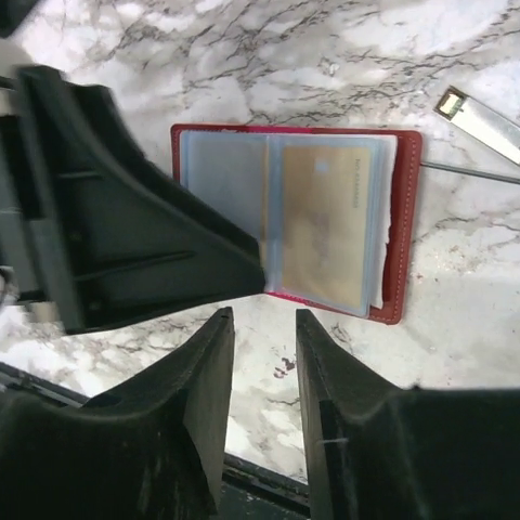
If this photo were mirrored side-to-side, on which side of centre would the card holder at (403,232) be: right or left? left
Filling the blank in 'the metal clip at (496,132) is to the ___ of the tan credit card at (325,222)', which word makes it false, right or left? left
If you walked around to the far side and faced the camera, would the metal clip at (496,132) be on your left or right relative to the tan credit card at (325,222)? left
If you spun the picture half a turn, which of the tan credit card at (325,222) or the metal clip at (496,132) would sit lower in the frame? the metal clip
